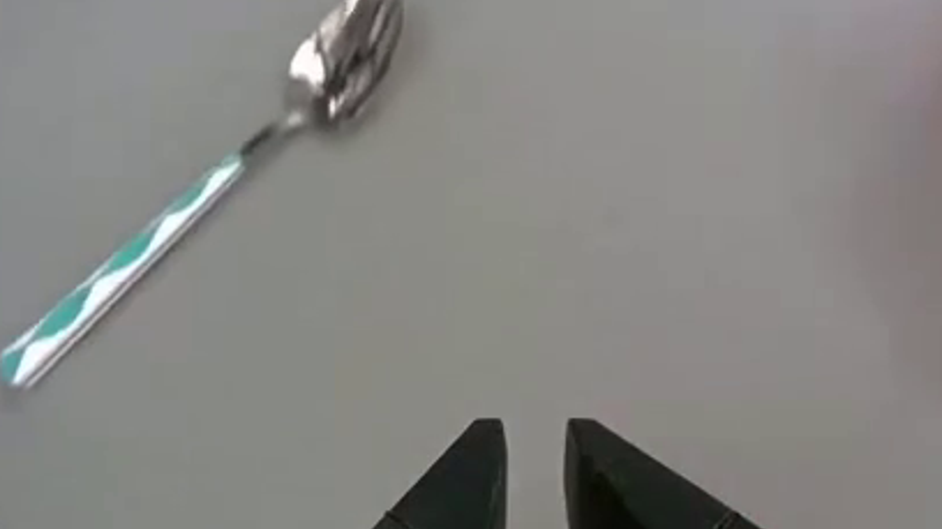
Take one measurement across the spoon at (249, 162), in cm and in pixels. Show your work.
Physical size: about 17.8 cm
Edge pixels: (74, 345), (400, 6)
Apparent size = sqrt((400 - 74)^2 + (345 - 6)^2) = 470 px
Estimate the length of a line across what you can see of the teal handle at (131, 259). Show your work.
Physical size: about 12.4 cm
Edge pixels: (6, 379), (240, 157)
Apparent size = sqrt((240 - 6)^2 + (379 - 157)^2) = 323 px
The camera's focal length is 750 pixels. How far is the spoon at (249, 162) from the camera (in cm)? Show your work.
Depth = focal length * physical size / apparent size = 750 * 17.8 / 470 = 28.4 cm
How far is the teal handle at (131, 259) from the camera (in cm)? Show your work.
Depth = focal length * physical size / apparent size = 750 * 12.4 / 323 = 28.8 cm
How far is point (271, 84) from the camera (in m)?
0.29
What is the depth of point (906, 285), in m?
0.22
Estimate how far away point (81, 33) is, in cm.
32.8
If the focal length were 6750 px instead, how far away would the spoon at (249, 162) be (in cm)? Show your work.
Depth = focal length * physical size / apparent size = 6750 * 17.8 / 470 = 255.6 cm
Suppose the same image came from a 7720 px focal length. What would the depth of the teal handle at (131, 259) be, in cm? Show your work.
Depth = focal length * physical size / apparent size = 7720 * 12.4 / 323 = 296.4 cm
